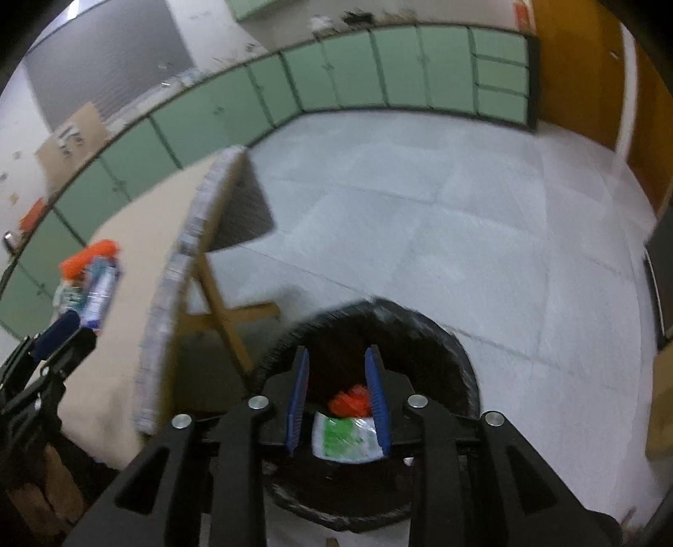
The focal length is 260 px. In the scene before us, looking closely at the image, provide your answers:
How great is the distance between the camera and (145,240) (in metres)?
0.32

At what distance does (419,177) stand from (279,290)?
812mm

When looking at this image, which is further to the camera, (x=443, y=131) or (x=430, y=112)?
(x=430, y=112)

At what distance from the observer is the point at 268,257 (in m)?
1.00

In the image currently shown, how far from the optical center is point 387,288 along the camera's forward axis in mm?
784

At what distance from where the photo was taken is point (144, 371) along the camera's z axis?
171 millimetres

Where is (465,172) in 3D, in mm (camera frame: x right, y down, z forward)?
(624, -554, 1048)

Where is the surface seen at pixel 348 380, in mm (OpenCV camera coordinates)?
(24, 193, 509)

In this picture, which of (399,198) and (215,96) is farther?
(215,96)

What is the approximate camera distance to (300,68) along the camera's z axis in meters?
1.74

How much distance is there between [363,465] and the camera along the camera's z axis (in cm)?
38.1

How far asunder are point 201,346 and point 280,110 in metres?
2.23

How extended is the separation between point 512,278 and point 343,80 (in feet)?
6.79

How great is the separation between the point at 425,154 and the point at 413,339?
47.84 inches

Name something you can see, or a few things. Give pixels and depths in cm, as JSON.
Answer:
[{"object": "floor", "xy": [421, 211], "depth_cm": 95.0}, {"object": "orange wrapper", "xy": [349, 402], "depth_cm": 46.4}, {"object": "black-lined bin", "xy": [421, 337], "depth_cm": 35.9}]

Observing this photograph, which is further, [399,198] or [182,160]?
[182,160]

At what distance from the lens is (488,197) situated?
914mm

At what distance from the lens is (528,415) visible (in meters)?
0.46
